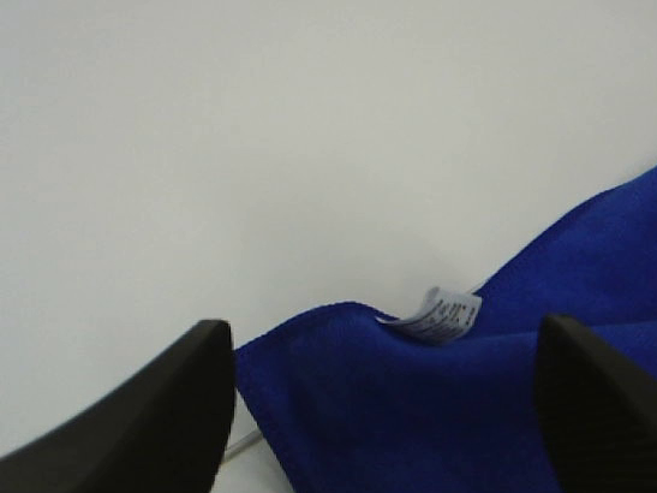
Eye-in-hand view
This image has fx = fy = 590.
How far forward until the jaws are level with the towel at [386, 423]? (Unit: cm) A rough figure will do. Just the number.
6
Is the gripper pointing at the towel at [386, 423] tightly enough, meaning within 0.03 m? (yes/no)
no
